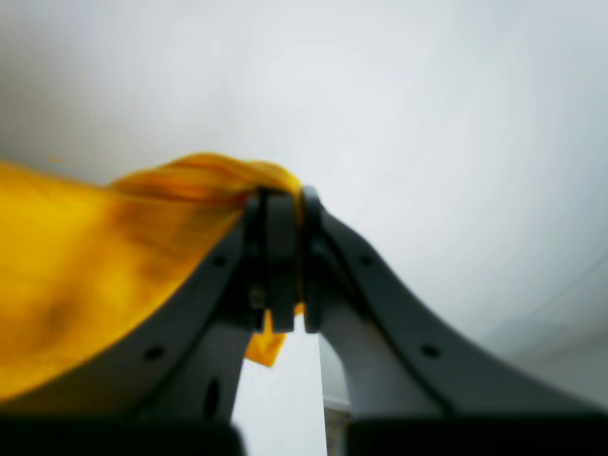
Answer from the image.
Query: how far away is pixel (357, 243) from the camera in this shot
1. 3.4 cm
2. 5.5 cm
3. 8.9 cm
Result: 3
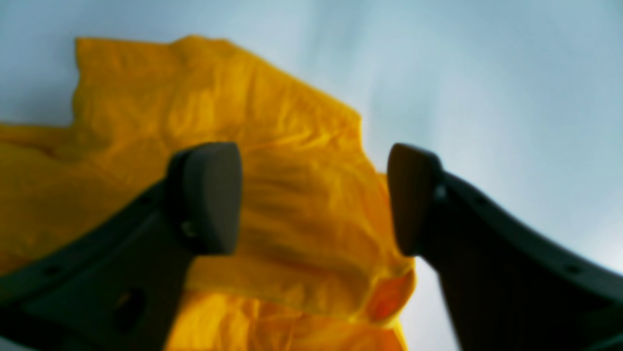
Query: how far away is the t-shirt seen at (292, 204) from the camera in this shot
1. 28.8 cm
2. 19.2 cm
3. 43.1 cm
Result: 2
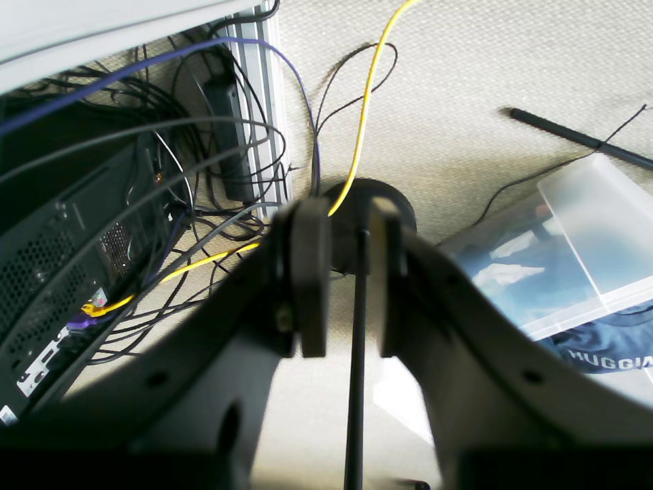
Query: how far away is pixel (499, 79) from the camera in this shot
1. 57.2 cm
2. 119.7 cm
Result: 1
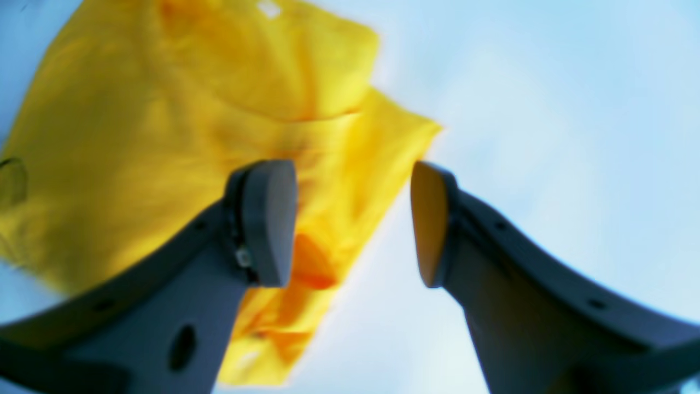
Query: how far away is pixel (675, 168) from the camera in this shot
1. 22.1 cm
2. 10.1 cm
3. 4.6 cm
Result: 1
